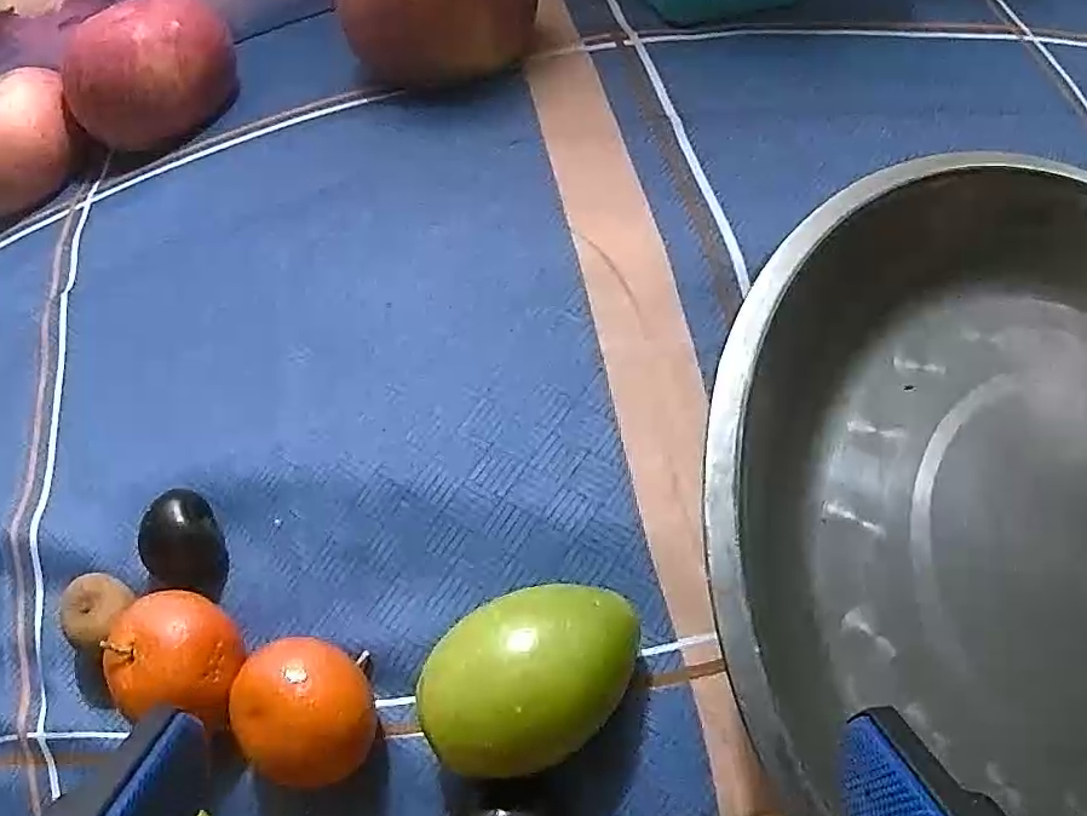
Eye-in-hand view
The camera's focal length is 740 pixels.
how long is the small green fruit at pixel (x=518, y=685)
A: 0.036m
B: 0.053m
B
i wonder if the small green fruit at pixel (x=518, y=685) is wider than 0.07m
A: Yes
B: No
B
